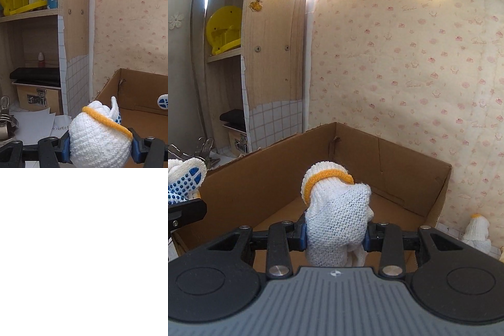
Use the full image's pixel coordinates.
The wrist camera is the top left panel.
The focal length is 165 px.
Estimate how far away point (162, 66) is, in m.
0.389
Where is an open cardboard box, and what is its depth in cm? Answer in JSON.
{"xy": [150, 85], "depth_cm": 40.9}
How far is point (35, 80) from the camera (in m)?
0.385
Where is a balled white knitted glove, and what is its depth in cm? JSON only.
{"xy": [97, 144], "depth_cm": 10.5}
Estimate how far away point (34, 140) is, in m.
0.318
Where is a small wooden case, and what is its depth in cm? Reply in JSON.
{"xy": [37, 93], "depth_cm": 39.4}
